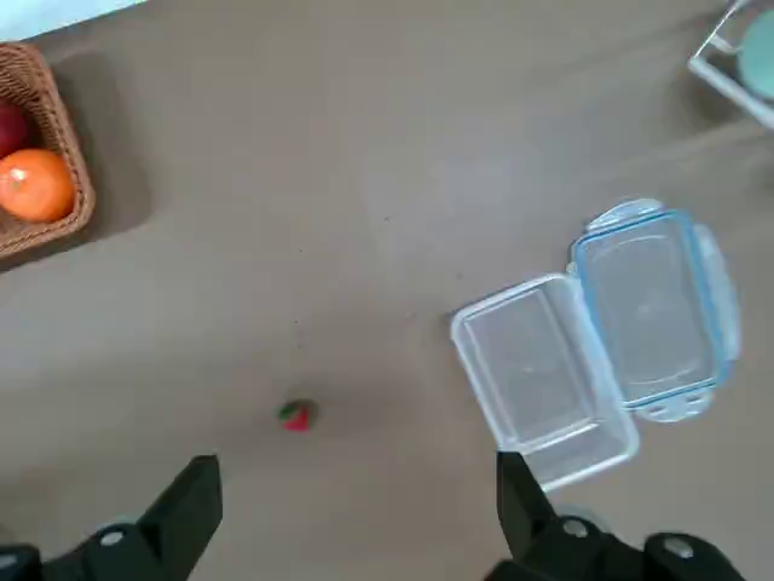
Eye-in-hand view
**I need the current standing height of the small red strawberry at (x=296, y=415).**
0.015 meters

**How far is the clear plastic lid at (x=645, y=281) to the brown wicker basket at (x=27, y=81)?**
0.689 meters

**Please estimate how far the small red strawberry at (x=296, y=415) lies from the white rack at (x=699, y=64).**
0.567 meters

